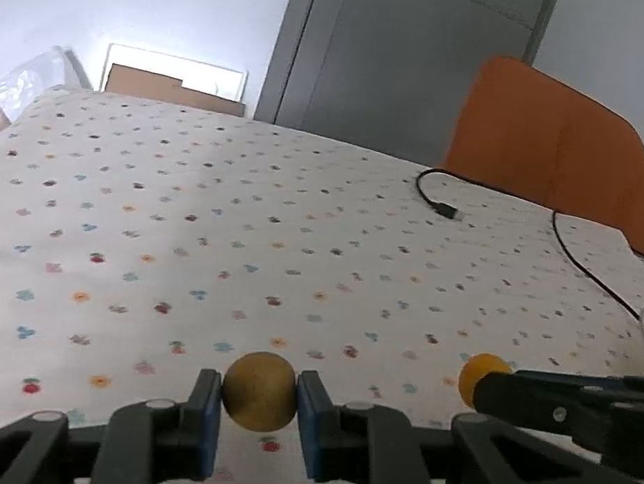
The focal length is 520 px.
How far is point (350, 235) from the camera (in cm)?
33.6
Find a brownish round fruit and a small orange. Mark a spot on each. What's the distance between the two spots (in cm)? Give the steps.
Brownish round fruit: pixel (258, 390), depth ≈ 14.3 cm
Small orange: pixel (478, 365), depth ≈ 18.6 cm
Gap across the image ≈ 8.4 cm
Depth gap = 18.6 - 14.3 = 4.3 cm
Total distance = sqrt(gap across the image^2 + depth gap^2) = sqrt(8.4^2 + 4.3^2) = 9.4 cm
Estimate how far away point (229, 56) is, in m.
1.562
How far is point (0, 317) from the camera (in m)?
0.191
